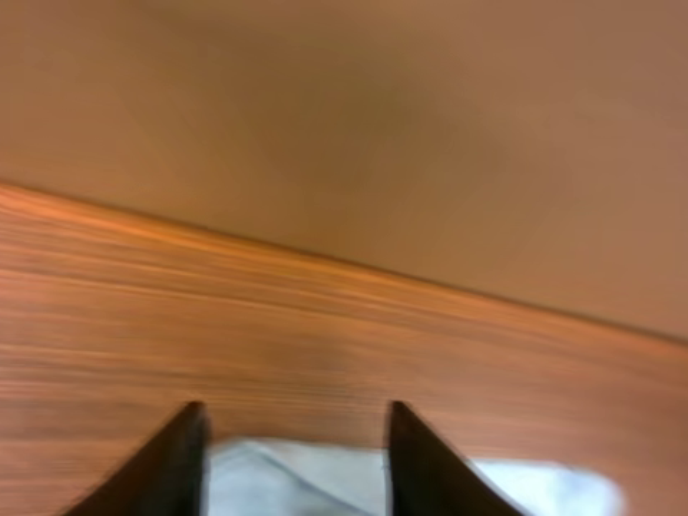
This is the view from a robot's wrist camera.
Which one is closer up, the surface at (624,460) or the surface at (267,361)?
Closer: the surface at (267,361)

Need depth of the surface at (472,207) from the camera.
That's 8 inches.

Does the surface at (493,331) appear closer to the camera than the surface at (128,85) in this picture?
Nope

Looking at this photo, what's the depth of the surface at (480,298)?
Close to 12 inches.

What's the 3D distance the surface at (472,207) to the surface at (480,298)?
5 inches or so.

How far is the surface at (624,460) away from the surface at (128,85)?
Approximately 14 inches.

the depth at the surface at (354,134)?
About 6 inches from the camera.

